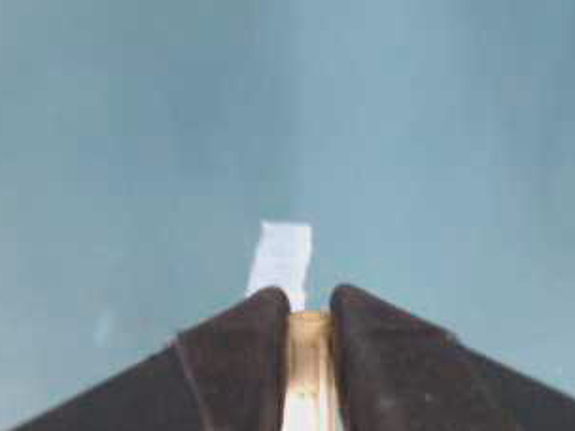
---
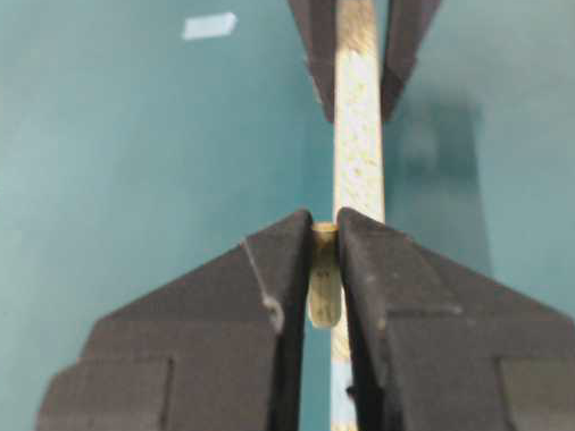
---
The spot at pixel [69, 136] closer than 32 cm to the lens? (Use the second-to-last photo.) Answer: yes
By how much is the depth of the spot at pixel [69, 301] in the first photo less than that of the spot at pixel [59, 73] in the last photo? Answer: 17.8 cm
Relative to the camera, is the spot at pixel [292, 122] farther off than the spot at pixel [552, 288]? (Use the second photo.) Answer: yes
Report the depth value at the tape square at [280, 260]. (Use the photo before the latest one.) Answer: approx. 22.0 cm
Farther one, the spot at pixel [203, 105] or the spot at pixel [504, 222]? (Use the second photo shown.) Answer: the spot at pixel [203, 105]
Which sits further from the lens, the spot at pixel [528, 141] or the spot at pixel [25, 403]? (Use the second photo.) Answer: the spot at pixel [528, 141]
